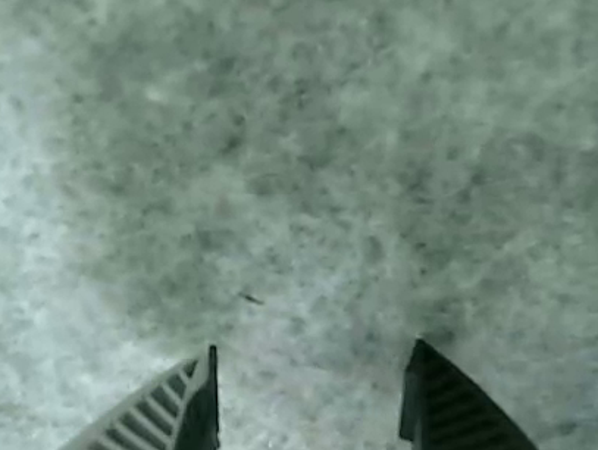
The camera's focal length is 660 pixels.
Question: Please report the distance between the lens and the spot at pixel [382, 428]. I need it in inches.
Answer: 5.1 inches

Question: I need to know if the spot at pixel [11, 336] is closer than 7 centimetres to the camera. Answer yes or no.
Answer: No

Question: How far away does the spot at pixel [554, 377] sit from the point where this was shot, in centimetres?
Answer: 12.9 centimetres

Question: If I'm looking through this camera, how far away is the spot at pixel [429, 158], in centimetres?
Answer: 10.9 centimetres

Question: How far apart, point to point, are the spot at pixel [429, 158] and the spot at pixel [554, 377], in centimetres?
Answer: 5.4 centimetres

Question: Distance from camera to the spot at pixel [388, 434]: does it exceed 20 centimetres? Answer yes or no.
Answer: No

